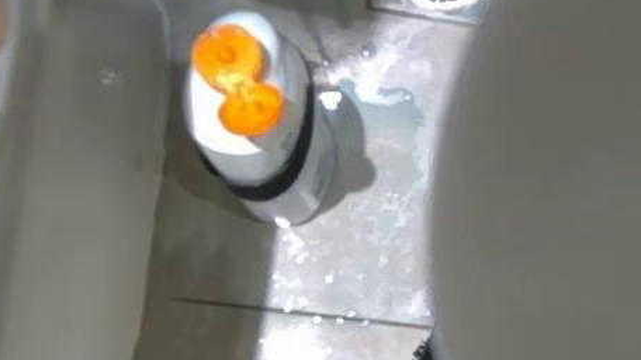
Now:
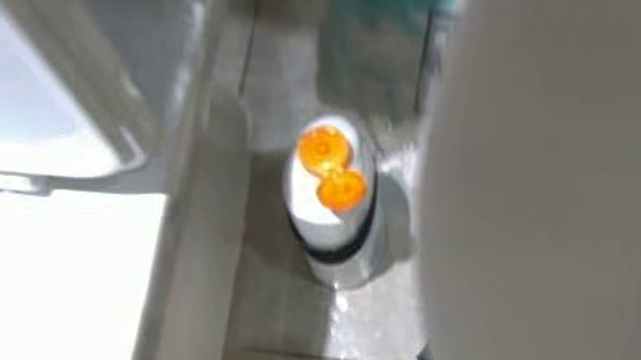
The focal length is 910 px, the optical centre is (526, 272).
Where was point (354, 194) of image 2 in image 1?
[272, 114]
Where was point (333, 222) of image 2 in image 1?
[246, 150]
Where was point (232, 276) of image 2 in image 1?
[151, 212]
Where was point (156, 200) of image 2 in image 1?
out of view
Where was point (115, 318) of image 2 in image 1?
out of view
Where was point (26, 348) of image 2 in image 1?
out of view
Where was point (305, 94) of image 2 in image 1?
out of view
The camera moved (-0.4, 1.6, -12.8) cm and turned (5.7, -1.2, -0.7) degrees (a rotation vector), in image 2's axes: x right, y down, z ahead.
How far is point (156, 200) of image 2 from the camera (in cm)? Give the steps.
Match in image 1: out of view, so can't triangulate
Estimated depth ≈ 40.1 cm
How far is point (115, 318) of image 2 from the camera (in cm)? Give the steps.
Match in image 1: out of view, so can't triangulate
Estimated depth ≈ 39.1 cm
